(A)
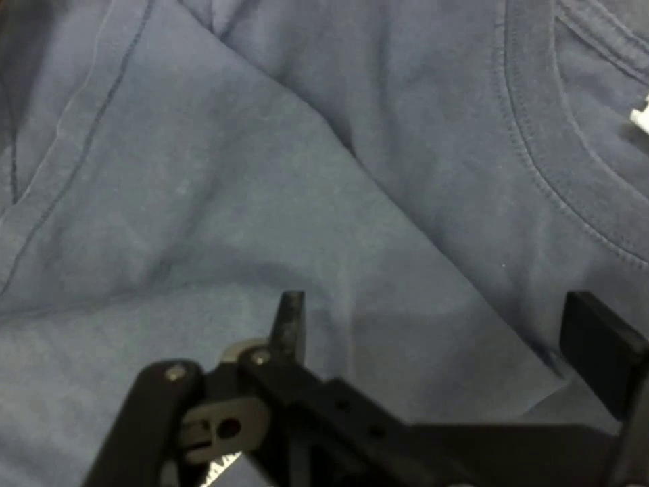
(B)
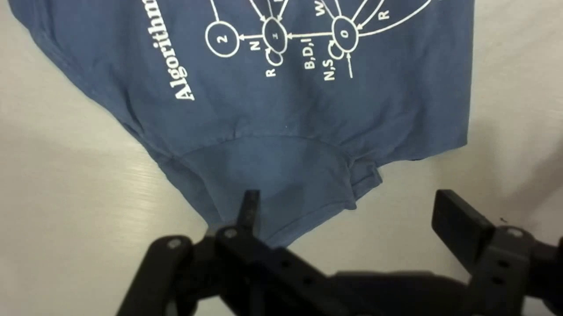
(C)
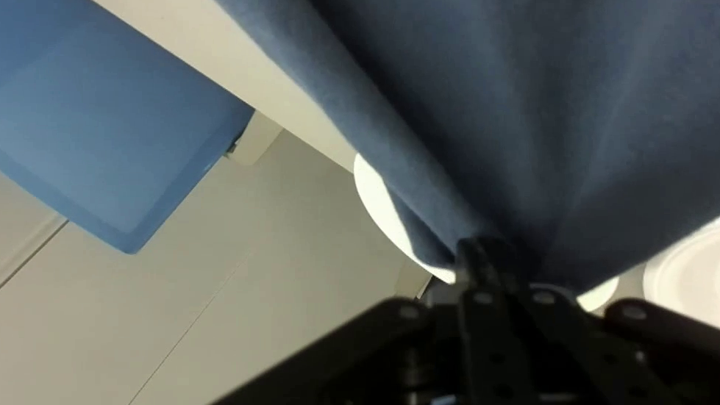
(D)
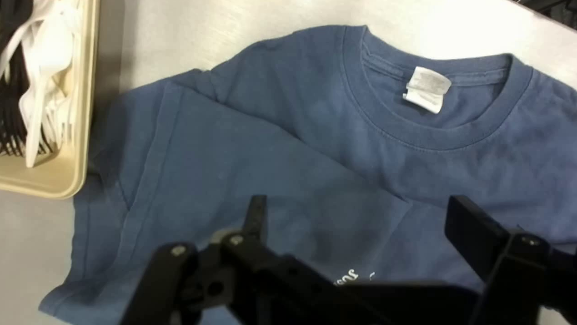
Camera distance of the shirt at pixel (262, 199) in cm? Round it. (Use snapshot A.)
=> about 22 centimetres
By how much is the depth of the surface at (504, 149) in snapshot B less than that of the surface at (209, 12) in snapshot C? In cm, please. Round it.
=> 14 centimetres
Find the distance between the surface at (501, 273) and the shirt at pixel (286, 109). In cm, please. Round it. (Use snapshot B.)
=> about 22 centimetres
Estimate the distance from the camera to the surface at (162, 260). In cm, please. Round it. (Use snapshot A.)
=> about 24 centimetres
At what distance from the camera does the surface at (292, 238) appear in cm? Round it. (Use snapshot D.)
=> about 32 centimetres
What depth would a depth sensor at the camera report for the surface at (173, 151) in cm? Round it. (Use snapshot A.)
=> about 23 centimetres
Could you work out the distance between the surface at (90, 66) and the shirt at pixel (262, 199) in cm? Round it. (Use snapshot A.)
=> about 11 centimetres
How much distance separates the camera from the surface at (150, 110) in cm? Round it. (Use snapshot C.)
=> about 82 centimetres
